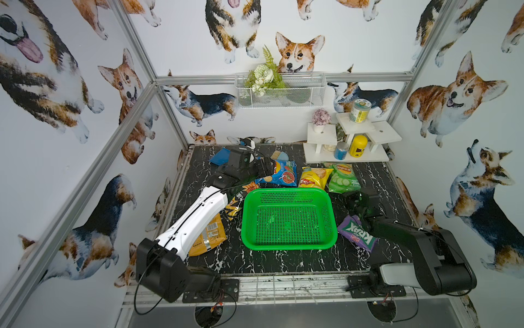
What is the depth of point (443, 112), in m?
0.823
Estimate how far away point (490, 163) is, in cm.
64.2
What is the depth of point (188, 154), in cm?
122.7
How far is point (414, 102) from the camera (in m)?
0.978
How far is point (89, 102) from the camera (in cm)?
61.4
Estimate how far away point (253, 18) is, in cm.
78.2
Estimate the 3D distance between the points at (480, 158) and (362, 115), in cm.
45.3
